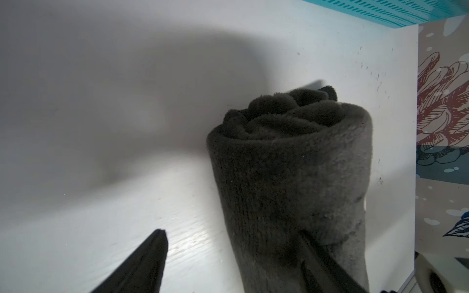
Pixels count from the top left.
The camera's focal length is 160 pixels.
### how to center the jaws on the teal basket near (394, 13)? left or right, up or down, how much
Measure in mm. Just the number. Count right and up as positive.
+237, +139

